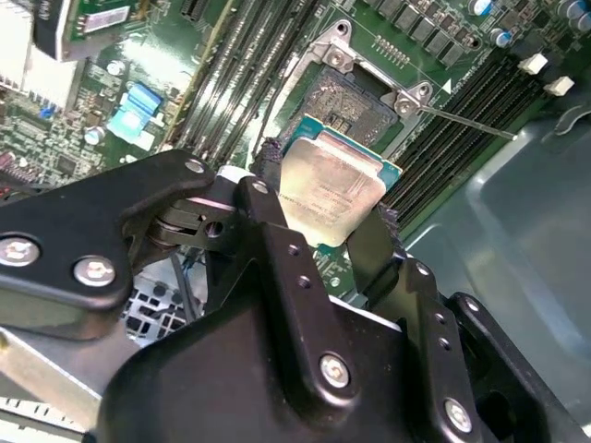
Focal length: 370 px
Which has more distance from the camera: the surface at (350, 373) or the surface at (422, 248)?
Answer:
the surface at (422, 248)
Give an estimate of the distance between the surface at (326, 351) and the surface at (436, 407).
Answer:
around 0.9 inches
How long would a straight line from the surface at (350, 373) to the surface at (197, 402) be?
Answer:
around 1.0 inches
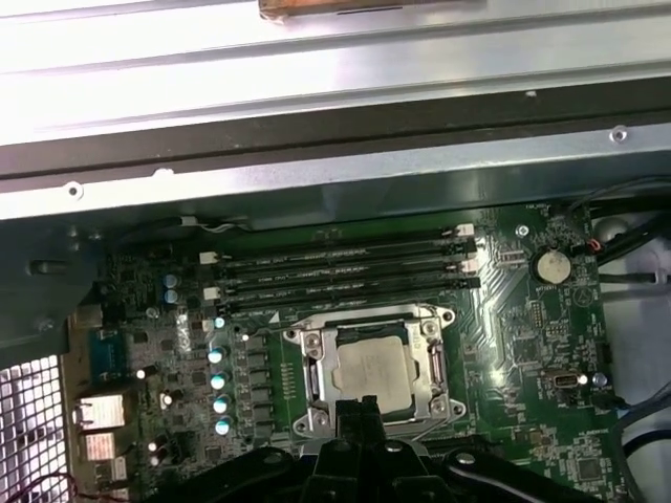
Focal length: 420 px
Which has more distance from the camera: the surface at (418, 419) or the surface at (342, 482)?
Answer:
the surface at (418, 419)
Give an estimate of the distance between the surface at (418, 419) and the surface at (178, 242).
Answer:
around 7.0 inches
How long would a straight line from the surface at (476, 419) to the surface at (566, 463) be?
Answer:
around 2.4 inches
